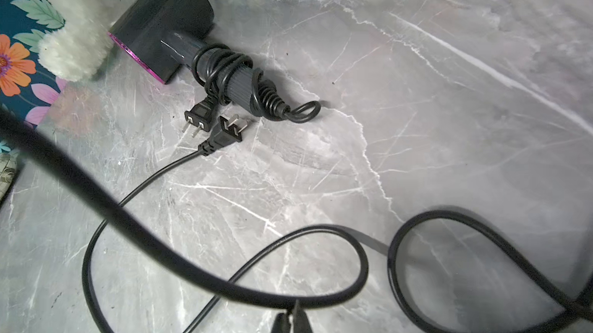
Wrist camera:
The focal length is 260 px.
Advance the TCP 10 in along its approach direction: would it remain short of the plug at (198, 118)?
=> No.
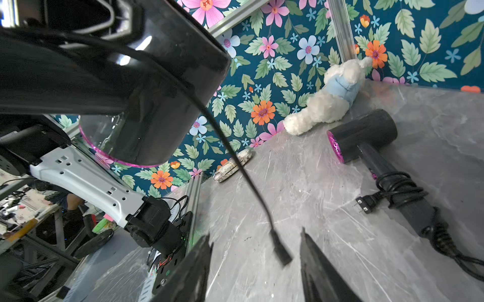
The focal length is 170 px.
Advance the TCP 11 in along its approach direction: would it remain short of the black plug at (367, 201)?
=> No.
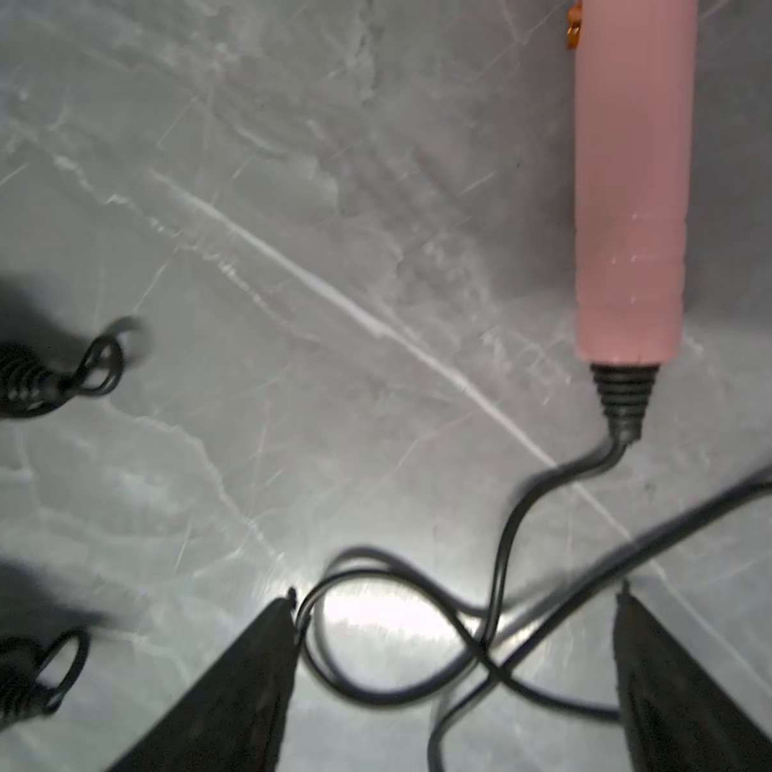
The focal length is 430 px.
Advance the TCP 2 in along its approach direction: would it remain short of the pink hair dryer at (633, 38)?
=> Yes.
